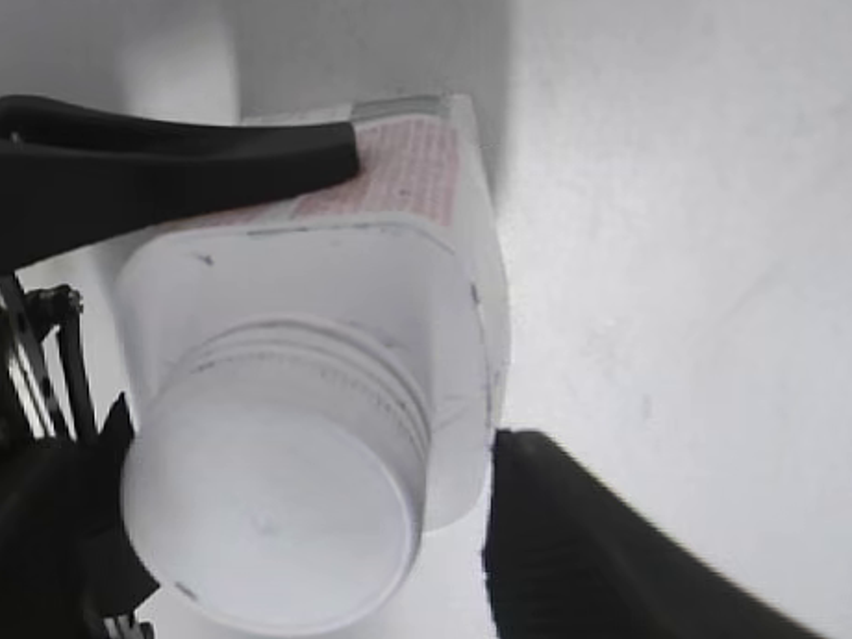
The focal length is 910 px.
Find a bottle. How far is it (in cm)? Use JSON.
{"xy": [317, 336], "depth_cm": 13.0}
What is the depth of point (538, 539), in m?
0.10
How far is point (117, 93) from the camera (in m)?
0.23
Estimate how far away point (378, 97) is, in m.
0.21
